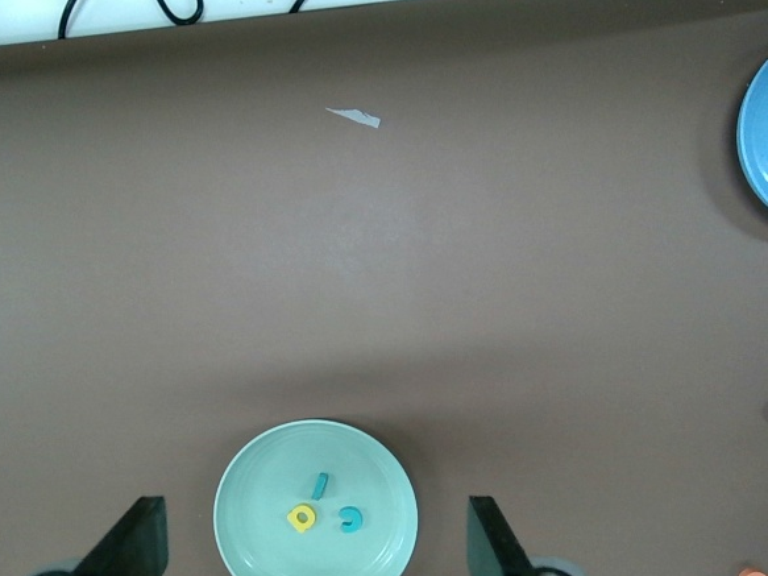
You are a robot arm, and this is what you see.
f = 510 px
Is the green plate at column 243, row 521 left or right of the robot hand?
left
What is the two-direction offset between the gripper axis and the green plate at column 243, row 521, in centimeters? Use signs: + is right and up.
(-9.8, -17.5)
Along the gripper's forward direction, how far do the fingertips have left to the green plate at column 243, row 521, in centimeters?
33.2
